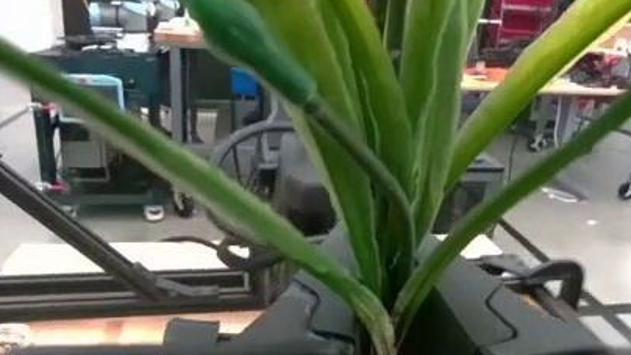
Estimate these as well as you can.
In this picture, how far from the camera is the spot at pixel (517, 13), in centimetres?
About 447.1 cm.

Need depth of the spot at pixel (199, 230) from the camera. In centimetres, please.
About 252.0 cm.

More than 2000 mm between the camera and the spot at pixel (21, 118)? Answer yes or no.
Yes.

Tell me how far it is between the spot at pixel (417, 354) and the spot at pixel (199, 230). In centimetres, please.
About 251.7 cm.

